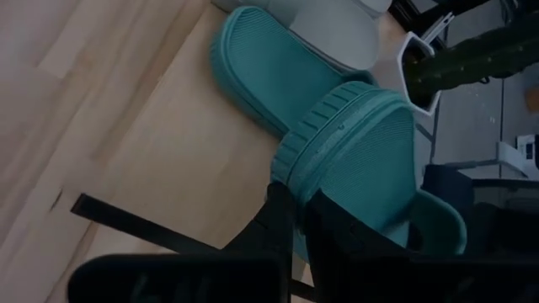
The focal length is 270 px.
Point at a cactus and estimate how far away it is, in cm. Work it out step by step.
Position in the image: (494, 55)
Opposite edges: (468, 39), (483, 78)
Size in pixels = sqrt((483 - 468)^2 + (78 - 39)^2) = 42 px
Physical size ≈ 6.1 cm
Depth = focal length * physical size / size in pixels = 270 * 6.1 / 42 = 39.2 cm
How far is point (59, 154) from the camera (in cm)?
28.1
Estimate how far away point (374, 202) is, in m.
0.146
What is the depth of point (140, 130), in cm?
19.2
